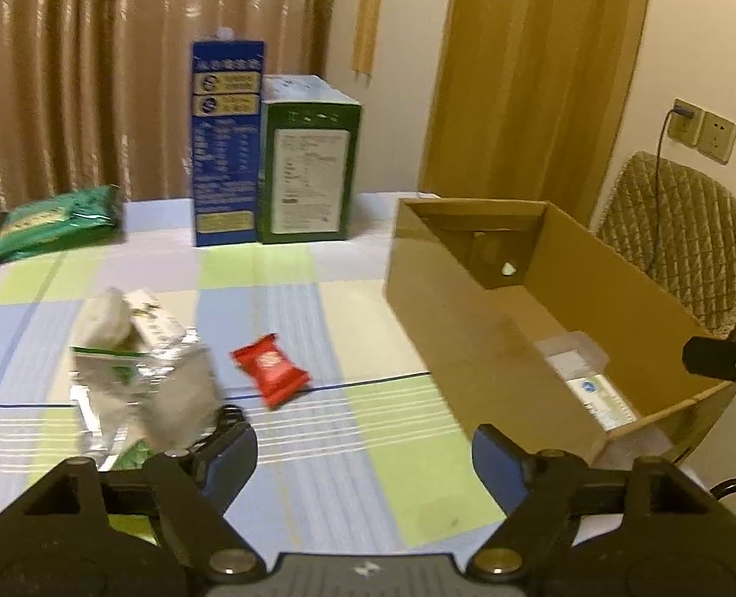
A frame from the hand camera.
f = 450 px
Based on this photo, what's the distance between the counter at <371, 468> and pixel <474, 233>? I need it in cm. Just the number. 29.7
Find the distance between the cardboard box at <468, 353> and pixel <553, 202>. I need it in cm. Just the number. 72.9
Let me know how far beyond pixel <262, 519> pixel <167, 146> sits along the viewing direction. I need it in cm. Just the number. 106.0
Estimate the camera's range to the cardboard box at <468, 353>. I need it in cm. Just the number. 35.7
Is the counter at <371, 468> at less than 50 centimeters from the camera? Yes
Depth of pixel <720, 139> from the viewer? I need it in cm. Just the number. 63.7
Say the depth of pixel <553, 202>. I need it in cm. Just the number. 94.7
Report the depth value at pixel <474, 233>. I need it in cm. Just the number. 51.0
